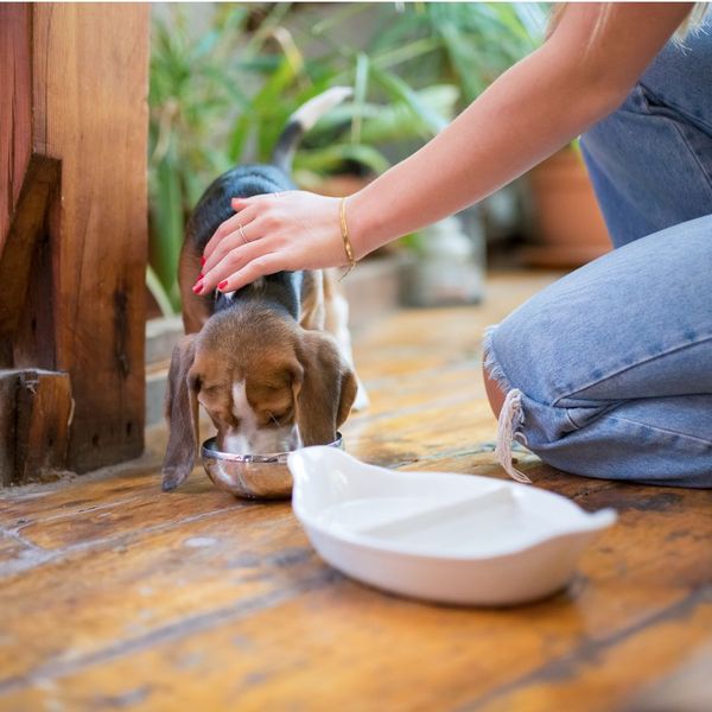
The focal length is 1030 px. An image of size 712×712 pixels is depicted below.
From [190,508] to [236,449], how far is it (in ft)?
0.47

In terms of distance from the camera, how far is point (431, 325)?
4.59 meters

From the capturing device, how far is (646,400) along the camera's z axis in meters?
1.95

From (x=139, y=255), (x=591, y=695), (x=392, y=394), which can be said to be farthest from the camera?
(x=392, y=394)

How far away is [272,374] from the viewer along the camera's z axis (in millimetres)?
2035

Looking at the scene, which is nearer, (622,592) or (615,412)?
(622,592)

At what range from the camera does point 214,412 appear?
2.04 m

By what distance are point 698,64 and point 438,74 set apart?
3498 millimetres

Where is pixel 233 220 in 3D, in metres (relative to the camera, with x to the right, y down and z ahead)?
(-0.25, -0.27, 2.07)

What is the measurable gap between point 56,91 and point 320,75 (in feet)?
6.61

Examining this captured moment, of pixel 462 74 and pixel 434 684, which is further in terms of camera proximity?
pixel 462 74

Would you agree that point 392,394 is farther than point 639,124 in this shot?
Yes

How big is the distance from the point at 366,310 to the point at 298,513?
3.35m

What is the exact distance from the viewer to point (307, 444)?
2027 mm

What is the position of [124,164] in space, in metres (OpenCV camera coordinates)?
(-0.52, -0.43, 2.30)

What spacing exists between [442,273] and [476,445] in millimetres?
2948

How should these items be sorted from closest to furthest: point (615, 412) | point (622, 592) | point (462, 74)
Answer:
1. point (622, 592)
2. point (615, 412)
3. point (462, 74)

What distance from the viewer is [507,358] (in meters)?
2.11

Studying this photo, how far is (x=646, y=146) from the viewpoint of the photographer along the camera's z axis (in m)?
2.21

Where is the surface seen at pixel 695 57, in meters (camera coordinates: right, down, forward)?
(0.68, -0.60, 2.06)

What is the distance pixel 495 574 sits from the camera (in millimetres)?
1336

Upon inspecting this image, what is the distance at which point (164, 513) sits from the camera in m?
1.95

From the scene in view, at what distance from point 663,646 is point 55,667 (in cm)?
76
